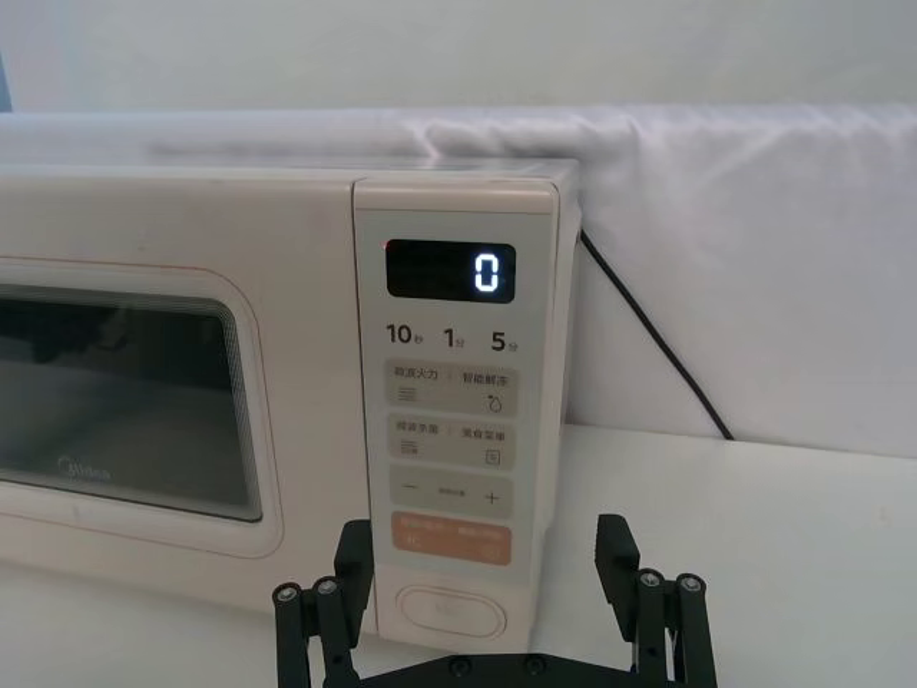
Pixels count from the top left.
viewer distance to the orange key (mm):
269
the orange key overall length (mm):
58
